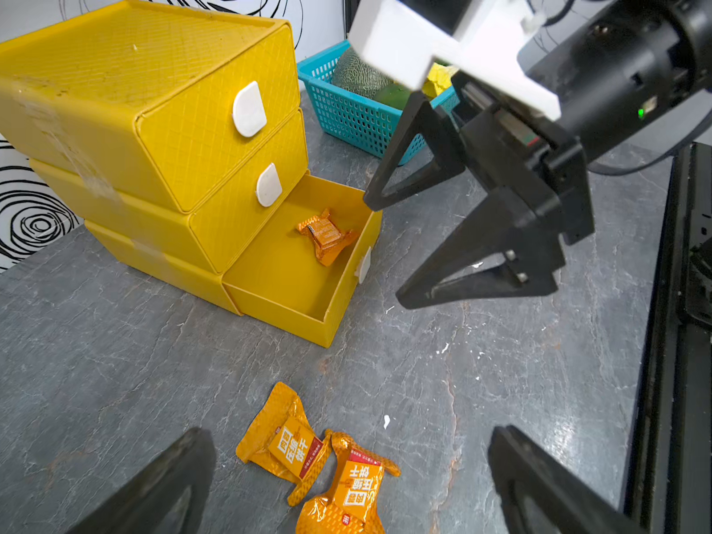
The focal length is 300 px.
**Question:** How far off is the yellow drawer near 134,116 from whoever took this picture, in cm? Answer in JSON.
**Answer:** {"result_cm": 17.8}

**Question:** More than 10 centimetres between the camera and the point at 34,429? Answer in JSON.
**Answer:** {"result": true}

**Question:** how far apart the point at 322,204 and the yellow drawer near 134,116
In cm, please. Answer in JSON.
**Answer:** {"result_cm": 26.7}

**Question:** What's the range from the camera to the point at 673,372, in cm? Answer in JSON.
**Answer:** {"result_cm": 31.4}

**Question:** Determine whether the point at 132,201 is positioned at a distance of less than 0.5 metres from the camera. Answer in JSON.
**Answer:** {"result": true}

